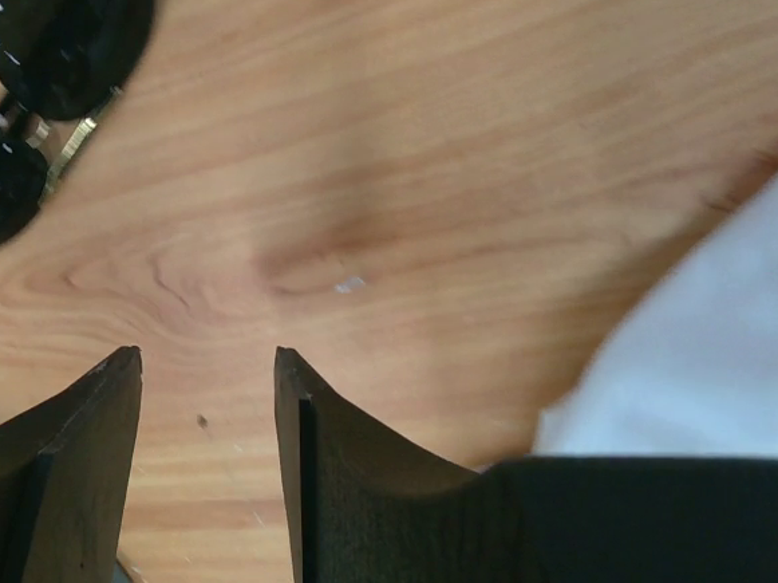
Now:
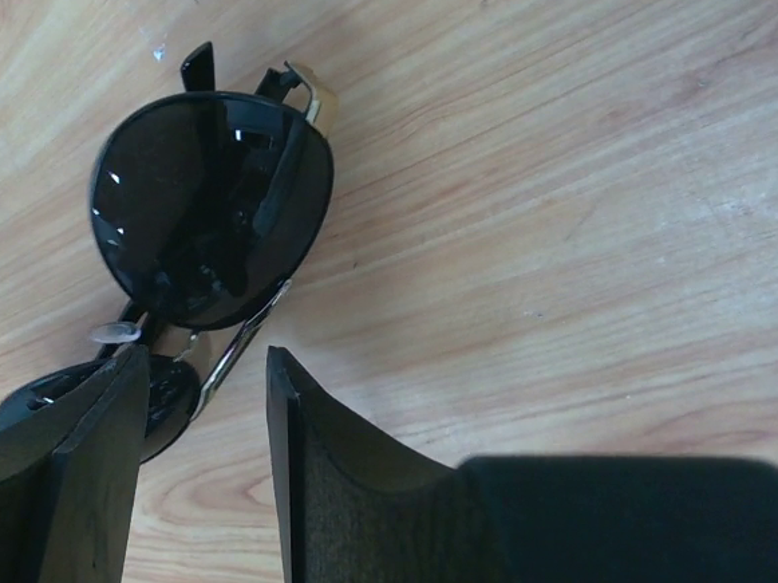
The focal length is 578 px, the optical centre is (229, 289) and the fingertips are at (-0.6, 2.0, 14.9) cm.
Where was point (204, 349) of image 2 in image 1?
[54, 137]
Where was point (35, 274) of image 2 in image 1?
out of view
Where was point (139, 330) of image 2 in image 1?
[11, 118]
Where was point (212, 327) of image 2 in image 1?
[62, 119]
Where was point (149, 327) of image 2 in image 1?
[19, 117]
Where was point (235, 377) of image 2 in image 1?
[73, 173]
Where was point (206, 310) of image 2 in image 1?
[60, 106]
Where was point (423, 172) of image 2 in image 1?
[214, 20]
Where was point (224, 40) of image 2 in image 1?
out of view
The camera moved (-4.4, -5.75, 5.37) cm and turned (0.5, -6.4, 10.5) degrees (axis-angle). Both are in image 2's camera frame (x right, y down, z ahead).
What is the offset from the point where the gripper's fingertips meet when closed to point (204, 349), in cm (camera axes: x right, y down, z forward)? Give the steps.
Same point in image 1: (54, 137)
Lens distortion: small
With the camera's turn undone = (54, 137) rotated by (-0.5, 6.4, -10.5) degrees = (99, 174)
Parallax in y = 174 - 349 = -175 px
Pixels from centre = 174 - 289 = -115 px
Depth = (focal length · move down - pixels from centre · move ahead) / parallax = (578 · (-5.75) - (-115) · 5.37) / (-175) = (-3323.5 - (-617.55)) / (-175) = -2705.95 / (-175) = 15.5 cm
Right of the camera = (x - centre x) · depth / focal length = (204 - 229) · 15.5 / 578 = -0.7 cm
Down from the camera = (y - centre y) · depth / focal length = (349 - 289) · 15.5 / 578 = 1.6 cm
Offset = (right, down, depth) - fingertips = (-0.7, 1.6, 15.5) - (-0.6, 2.0, 14.9) = (-0.1, -0.4, 0.6) cm
Would closing now pinch that exact spot? maybe
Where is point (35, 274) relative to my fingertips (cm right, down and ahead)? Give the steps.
Same point in image 1: out of view, so can't triangulate
Depth ≈ 18.6 cm
Right of the camera = (x - centre x) · depth / focal length = (35 - 229) · 18.6 / 578 = -6.2 cm
Down from the camera = (y - centre y) · depth / focal length = (274 - 289) · 18.6 / 578 = -0.5 cm
Offset = (right, down, depth) - fingertips = (-6.2, -0.5, 18.6) - (-0.6, 2.0, 14.9) = (-5.6, -2.5, 3.7) cm
Would closing now pinch that exact spot? no
